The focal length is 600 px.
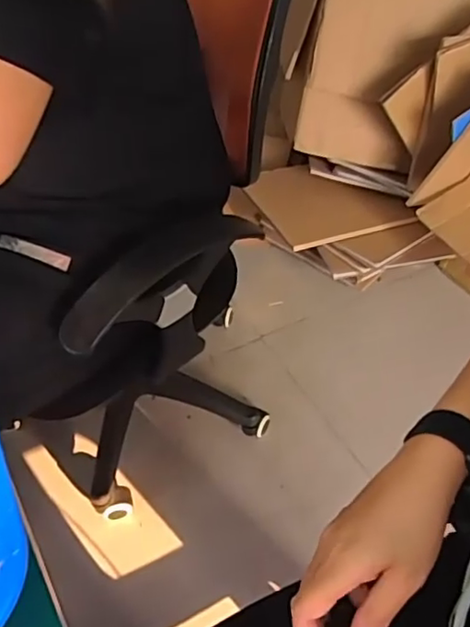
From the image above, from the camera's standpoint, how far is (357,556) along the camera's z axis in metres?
0.36

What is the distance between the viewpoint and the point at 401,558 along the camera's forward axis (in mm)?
353

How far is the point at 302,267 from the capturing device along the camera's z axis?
1.56 m

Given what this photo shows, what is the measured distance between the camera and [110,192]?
754 mm

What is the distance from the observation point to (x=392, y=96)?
1.27m

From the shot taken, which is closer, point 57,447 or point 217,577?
point 217,577

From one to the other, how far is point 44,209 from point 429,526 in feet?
1.90

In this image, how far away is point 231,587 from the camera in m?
1.01

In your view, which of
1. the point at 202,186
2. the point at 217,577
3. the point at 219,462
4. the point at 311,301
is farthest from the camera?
the point at 311,301

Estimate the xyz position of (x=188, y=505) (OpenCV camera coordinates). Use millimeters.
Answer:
(-85, 358, 1106)

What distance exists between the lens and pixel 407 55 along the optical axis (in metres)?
1.36

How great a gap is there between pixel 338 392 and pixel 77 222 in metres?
0.74

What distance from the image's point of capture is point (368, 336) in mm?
1395

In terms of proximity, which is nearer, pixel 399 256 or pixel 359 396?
pixel 359 396

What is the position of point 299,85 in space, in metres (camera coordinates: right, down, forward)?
(0.187, -0.644, 1.724)

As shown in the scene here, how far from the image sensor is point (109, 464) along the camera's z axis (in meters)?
1.13

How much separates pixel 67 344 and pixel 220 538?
0.56m

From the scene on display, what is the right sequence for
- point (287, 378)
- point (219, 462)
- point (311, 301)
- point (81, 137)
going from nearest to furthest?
point (81, 137), point (219, 462), point (287, 378), point (311, 301)

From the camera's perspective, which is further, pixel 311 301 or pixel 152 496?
pixel 311 301

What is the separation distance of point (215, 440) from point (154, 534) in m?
0.22

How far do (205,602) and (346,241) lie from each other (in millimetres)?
840

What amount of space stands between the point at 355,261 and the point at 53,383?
2.675ft

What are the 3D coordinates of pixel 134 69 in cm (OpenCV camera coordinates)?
(-10.9, -26.9, 69.2)
